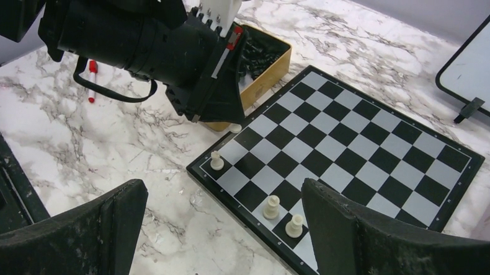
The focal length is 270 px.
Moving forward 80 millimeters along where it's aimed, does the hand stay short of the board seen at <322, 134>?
Yes

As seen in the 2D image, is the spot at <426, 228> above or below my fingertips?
Below

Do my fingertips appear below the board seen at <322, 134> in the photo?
Yes

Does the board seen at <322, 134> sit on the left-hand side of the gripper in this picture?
No

